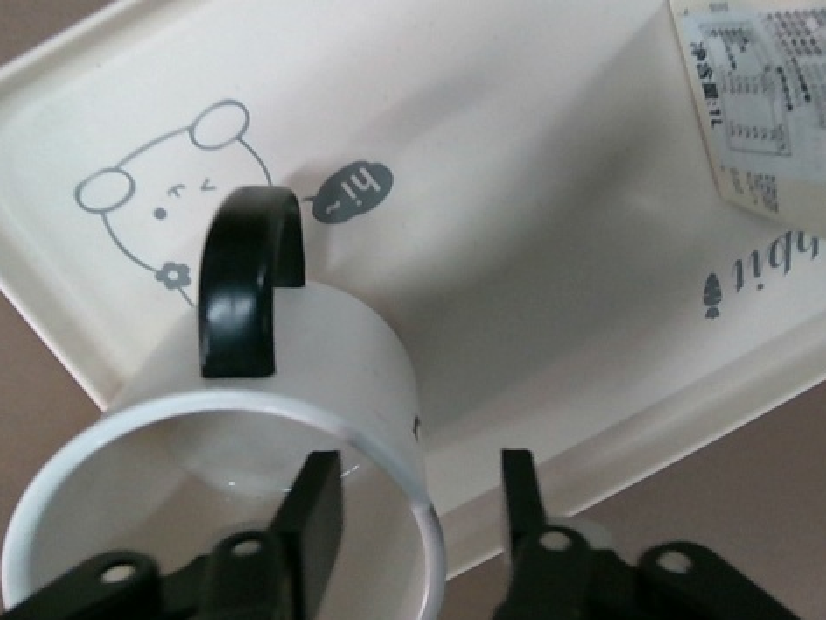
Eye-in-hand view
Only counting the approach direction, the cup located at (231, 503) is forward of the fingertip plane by 0.050 metres.
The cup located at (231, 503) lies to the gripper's left.
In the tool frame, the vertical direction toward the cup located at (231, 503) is down.
